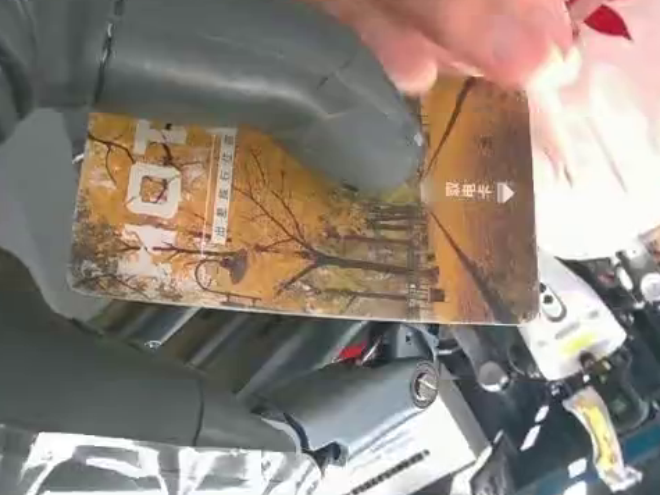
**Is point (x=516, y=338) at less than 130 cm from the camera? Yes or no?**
No.

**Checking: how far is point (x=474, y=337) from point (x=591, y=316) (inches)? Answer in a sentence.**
The straight-line distance between point (x=474, y=337) and point (x=591, y=316) is 14.5 in.

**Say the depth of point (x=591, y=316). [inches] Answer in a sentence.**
Relative to the camera, point (x=591, y=316) sits at a depth of 67.8 in.

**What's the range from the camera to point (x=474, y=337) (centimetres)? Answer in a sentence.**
The distance from the camera to point (x=474, y=337) is 188.8 cm.

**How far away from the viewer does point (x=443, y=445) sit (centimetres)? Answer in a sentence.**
From the viewpoint of this photo, point (x=443, y=445) is 590.0 cm away.

